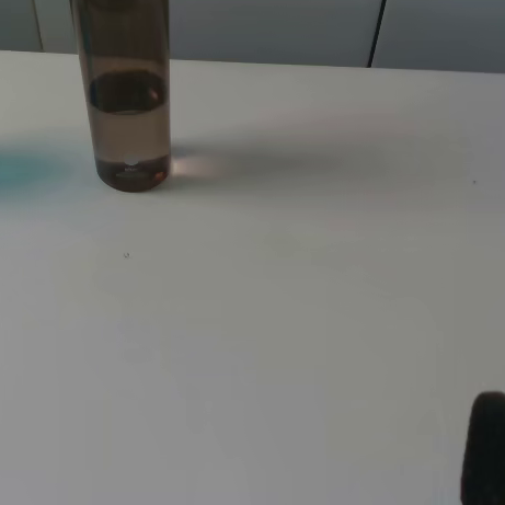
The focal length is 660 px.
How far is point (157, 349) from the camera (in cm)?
43.0
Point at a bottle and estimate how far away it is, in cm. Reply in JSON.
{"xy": [118, 14], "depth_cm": 41.8}
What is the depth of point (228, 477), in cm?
37.2
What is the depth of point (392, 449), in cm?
38.4
